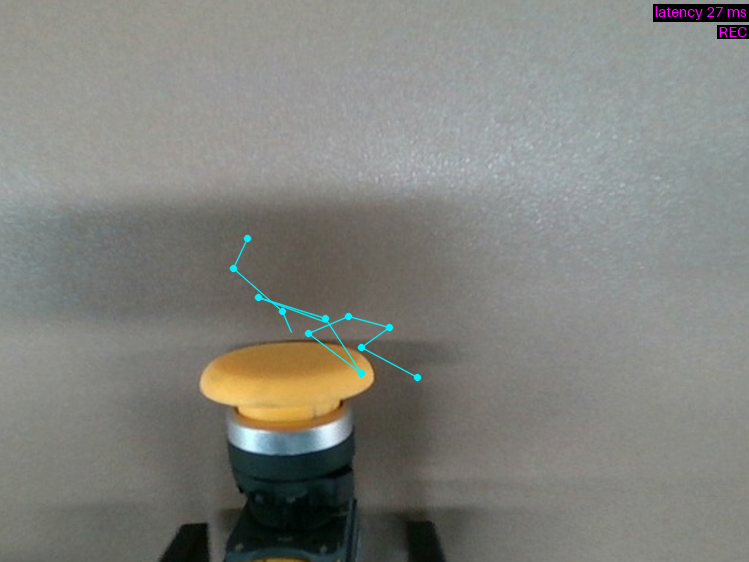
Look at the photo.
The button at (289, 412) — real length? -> 4.0 centimetres.
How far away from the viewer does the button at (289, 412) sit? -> 12.8 centimetres.
